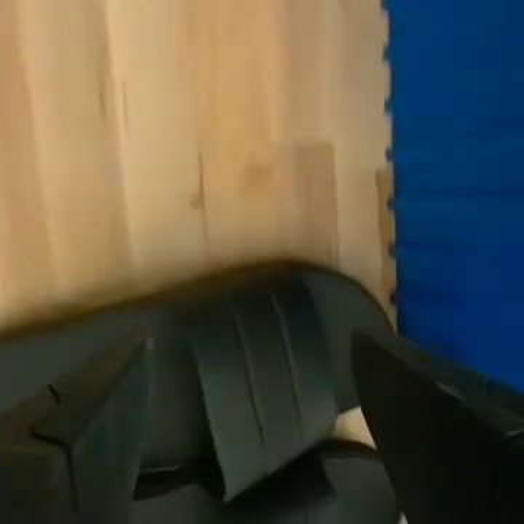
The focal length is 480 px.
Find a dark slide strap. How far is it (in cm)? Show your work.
Pixel: (258, 344)
Edges: (246, 291), (285, 465)
Apparent span = √((285 − 246)² + (465 − 291)²) = 178 px
Actual span ≈ 9.1 cm
Depth = focal length × actual span ÷ apparent span = 480 × 9.1 ÷ 178 = 24.5 cm
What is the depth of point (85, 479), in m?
0.061
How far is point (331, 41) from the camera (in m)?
0.294
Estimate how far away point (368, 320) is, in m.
0.295
